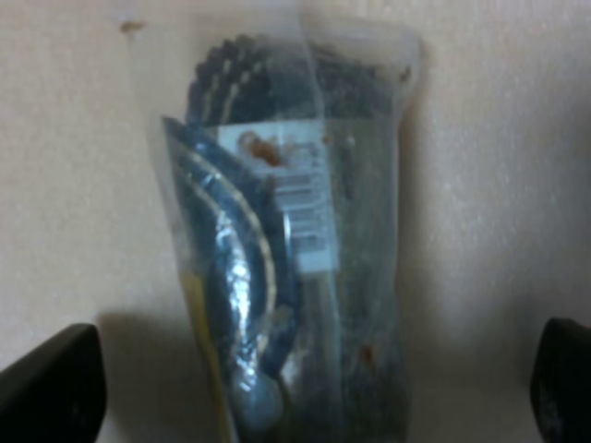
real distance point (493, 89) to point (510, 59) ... 0.7 centimeters
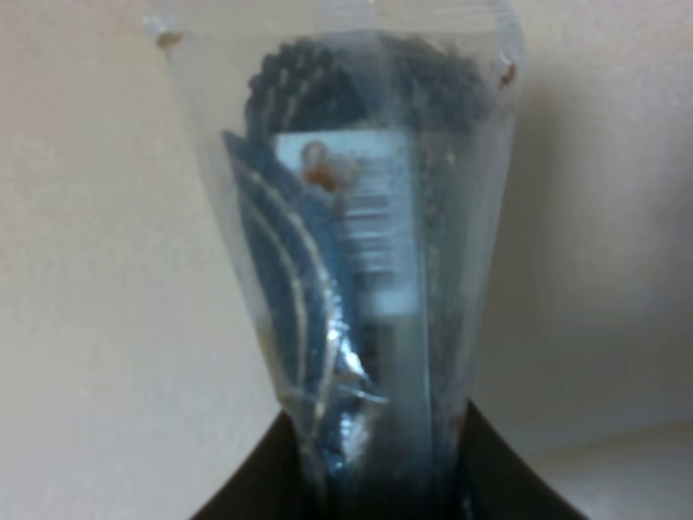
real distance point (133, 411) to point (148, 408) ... 0.4 centimeters
